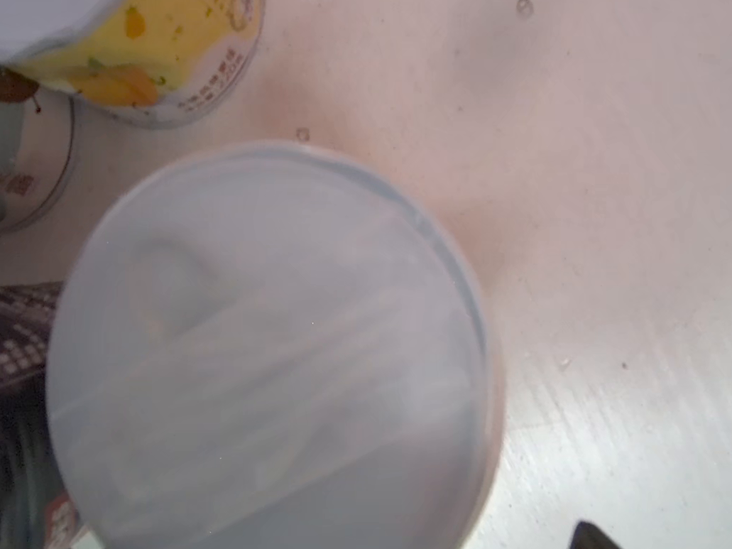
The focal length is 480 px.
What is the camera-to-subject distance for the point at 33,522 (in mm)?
100

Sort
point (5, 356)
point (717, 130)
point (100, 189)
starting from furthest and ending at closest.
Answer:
1. point (100, 189)
2. point (717, 130)
3. point (5, 356)

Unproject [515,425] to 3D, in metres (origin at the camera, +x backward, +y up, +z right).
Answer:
(-0.155, -0.046, 0.048)

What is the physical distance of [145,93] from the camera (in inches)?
5.50

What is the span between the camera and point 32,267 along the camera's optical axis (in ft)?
0.566

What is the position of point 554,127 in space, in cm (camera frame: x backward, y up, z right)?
(-14.9, 4.2, 5.7)

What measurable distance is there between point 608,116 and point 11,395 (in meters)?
0.170

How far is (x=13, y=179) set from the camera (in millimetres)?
148

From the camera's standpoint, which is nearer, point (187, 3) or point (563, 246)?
point (187, 3)

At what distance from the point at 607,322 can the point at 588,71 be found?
7.2 cm

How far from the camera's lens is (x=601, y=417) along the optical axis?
0.499 ft

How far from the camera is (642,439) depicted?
0.151m

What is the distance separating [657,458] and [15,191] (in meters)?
0.220

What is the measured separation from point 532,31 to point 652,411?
0.116 metres

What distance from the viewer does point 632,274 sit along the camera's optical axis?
14.9 centimetres

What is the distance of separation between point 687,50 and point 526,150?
2.05 inches

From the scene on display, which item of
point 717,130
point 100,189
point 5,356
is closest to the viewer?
point 5,356

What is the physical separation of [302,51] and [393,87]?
0.106 ft

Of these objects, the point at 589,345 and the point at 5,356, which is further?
the point at 589,345

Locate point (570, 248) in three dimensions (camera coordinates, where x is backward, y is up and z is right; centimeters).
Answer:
(-15.1, 0.7, 6.3)

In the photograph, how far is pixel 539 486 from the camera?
0.155 metres

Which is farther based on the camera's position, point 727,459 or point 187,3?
point 727,459

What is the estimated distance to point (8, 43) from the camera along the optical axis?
10.4cm
